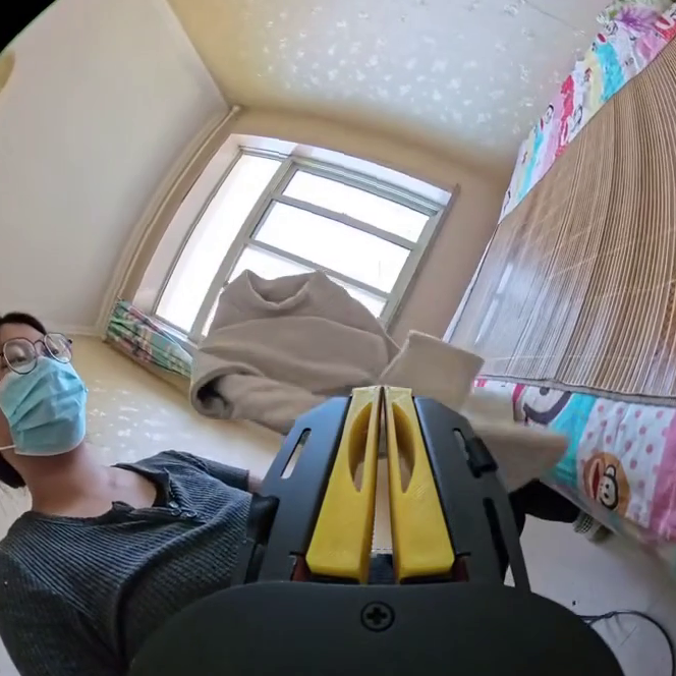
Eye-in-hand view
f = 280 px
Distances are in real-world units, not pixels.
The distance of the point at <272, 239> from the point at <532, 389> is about 2.4m.
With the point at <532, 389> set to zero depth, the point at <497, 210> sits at 1.5m.
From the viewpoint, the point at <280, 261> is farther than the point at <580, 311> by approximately 2.1m.
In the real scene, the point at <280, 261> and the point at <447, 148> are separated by 1.6m, point to point.
